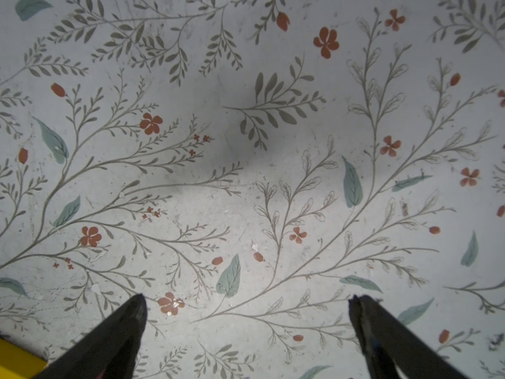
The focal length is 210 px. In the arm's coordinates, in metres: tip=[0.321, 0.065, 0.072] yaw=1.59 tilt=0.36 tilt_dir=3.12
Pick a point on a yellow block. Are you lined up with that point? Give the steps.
Yellow block: pixel (3, 358)
Going straight down, the gripper lands at: (254, 249)
Offset right in the image ≈ -0.182 m
Offset up in the image ≈ -0.074 m
Image right, in the arm's axes = (cos(yaw), sin(yaw)) = (cos(1.59), sin(1.59)) = (-0.019, 1.000)
Image up, in the arm's axes = (-sin(yaw), cos(yaw)) = (-1.000, -0.019)
Move = offset right × image right + offset up × image up = -0.182 × (-0.019, 1.000) + (-0.074) × (-1.000, -0.019) = (0.077, -0.181) m
Goal = tip + move = (0.321, 0.065) + (0.077, -0.181) = (0.398, -0.116) m
Length of the move = √(0.077² + (-0.181)²) = 0.197 m
Lined up (within 0.02 m)? 0.197 ≥ 0.02, so no
